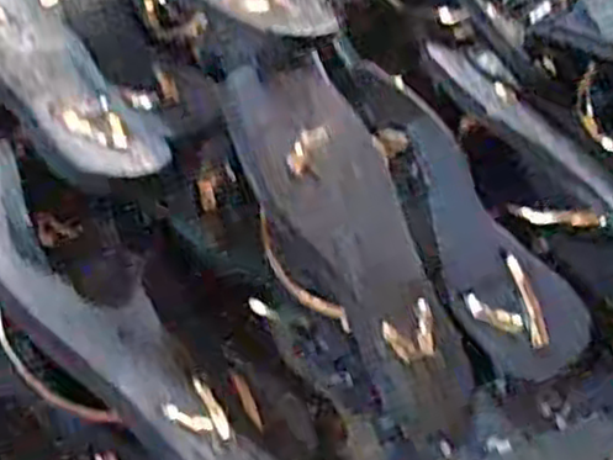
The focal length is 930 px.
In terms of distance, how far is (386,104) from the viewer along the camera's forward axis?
0.608 m

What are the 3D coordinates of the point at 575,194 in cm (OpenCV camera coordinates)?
(17.2, -2.3, 58.5)

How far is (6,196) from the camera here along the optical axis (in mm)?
513

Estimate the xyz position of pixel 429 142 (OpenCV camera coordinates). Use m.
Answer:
(0.081, -0.057, 0.602)

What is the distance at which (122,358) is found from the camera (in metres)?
0.506

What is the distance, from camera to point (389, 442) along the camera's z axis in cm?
58.3

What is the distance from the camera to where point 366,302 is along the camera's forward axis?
0.540 m

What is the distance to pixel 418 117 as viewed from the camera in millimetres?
606

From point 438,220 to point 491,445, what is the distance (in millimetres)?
140

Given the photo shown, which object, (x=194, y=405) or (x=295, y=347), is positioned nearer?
(x=194, y=405)

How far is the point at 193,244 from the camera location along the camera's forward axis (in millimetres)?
575

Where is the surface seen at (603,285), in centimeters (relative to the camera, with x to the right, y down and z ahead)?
(18.7, 3.5, 58.0)

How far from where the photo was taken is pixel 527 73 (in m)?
0.674

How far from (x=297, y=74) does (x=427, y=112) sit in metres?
0.107

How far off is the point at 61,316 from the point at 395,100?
0.254 meters

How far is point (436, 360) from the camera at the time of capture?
557 millimetres

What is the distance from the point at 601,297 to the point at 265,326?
0.210 m

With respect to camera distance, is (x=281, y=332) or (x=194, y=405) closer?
(x=194, y=405)

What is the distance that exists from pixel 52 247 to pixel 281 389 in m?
0.159

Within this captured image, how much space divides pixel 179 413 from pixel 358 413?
127 mm
